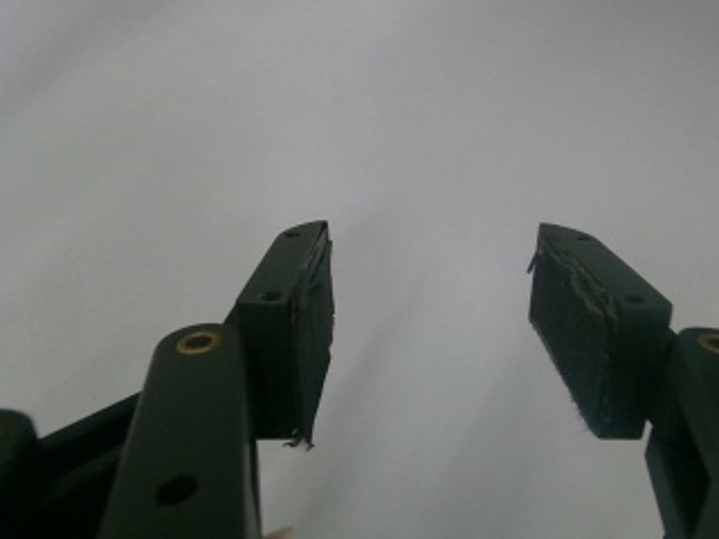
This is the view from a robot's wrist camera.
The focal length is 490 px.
Relative to the camera, the point at (x=457, y=93) is deeper than the point at (x=133, y=472) by 14.5 centimeters.
From the camera, the point at (x=198, y=205) is more distant than the point at (x=670, y=457) by 10.7 centimeters.
The point at (x=153, y=64) appears at a camera distance of 19.2 centimeters.
In camera coordinates, the point at (x=428, y=257) has a depth of 17.9 centimeters.
The range from the camera to the point at (x=270, y=430) is 8.5 centimeters.
